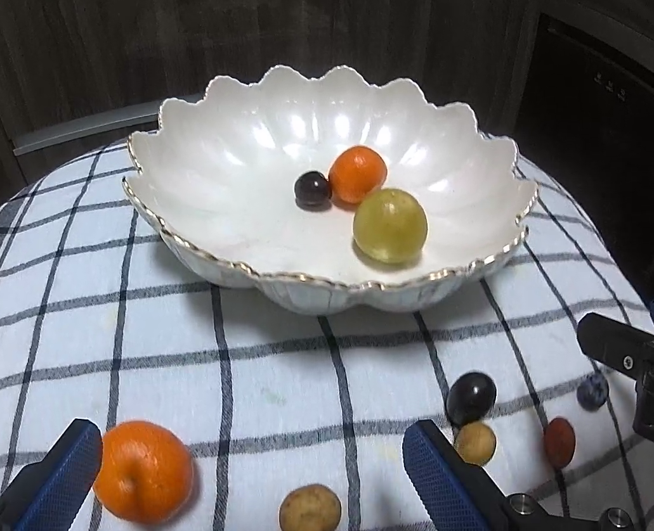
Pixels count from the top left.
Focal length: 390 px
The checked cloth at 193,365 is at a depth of 0.19 m.
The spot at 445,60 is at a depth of 0.64 m.
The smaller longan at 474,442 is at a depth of 0.16 m.
